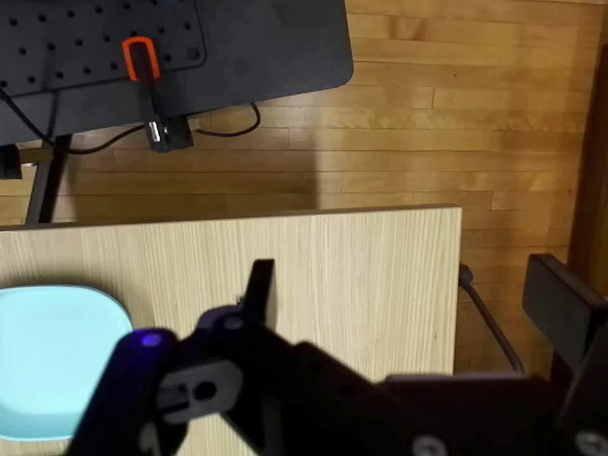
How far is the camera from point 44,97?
464 millimetres

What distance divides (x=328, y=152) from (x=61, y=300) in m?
0.857

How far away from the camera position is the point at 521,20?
4.084ft

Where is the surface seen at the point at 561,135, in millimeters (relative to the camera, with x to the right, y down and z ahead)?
(760, -272, 1346)

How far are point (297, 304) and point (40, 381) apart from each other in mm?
315

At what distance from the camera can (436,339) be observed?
622 mm

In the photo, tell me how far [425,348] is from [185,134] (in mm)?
413

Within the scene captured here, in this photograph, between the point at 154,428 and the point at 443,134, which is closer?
the point at 154,428

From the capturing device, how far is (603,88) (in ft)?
4.264

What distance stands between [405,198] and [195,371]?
1.270 m

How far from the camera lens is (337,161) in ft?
4.181

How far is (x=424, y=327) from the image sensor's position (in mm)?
615

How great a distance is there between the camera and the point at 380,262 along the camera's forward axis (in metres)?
0.582

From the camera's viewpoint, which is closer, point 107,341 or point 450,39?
point 107,341

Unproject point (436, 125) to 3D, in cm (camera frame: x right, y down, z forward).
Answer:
(37.1, -28.9, 128.7)

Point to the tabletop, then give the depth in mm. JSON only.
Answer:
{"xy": [361, 304], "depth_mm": 593}

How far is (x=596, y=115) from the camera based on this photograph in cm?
131.7

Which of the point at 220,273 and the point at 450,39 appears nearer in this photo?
the point at 220,273
